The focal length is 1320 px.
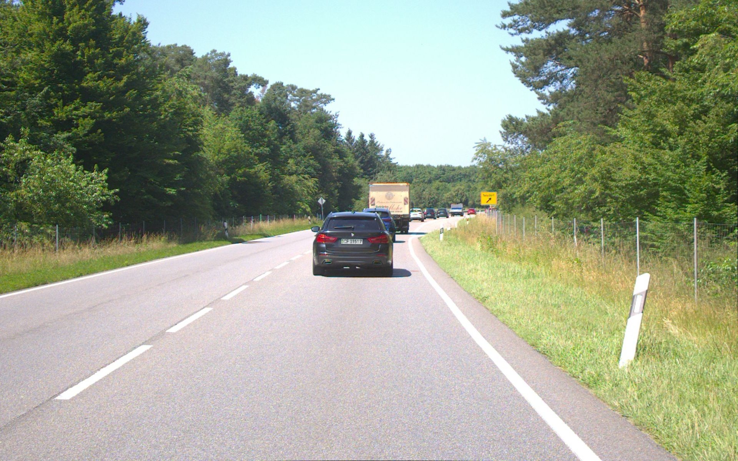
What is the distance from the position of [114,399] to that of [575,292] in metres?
13.9

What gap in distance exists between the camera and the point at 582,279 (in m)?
24.8

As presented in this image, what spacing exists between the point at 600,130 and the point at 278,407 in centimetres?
4725

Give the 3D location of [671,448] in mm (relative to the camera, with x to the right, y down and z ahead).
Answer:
(1953, 1419, 8434)

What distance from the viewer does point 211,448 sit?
840cm

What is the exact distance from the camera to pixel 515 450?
27.6 ft

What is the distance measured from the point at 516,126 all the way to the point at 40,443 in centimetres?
5277

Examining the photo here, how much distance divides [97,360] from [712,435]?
6.74 meters

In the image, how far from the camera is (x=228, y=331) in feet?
53.3

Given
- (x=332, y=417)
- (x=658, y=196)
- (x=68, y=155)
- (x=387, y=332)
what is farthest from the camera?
(x=68, y=155)

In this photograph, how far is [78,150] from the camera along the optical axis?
51.8m

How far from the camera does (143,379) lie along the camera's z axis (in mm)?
11683

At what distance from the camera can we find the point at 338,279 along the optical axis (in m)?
28.1

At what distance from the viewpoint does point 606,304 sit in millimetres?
19801

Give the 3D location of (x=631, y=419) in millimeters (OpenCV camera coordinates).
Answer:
(1929, 1400, 9593)

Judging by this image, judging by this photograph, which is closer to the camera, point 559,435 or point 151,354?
point 559,435

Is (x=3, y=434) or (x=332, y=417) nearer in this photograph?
(x=3, y=434)

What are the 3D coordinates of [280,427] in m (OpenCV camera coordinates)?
(-0.60, 1.40, 9.23)

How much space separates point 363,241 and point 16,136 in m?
27.3

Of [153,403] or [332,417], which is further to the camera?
[153,403]

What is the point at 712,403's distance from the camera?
384 inches

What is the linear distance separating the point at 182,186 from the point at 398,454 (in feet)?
192

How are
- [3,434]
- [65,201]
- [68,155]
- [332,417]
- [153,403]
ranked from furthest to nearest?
[68,155] → [65,201] → [153,403] → [332,417] → [3,434]
